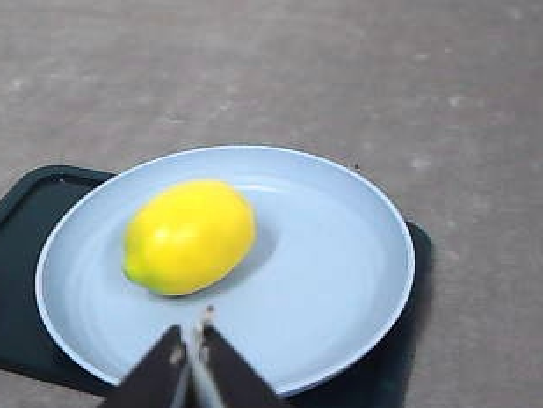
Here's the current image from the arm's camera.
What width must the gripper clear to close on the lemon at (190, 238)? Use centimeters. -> Approximately 7.0 cm.
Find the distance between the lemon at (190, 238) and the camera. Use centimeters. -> Its depth is about 39.8 cm.
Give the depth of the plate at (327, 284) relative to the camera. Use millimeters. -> I'd estimate 423 mm.
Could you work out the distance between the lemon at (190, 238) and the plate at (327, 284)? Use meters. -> It's about 0.081 m.
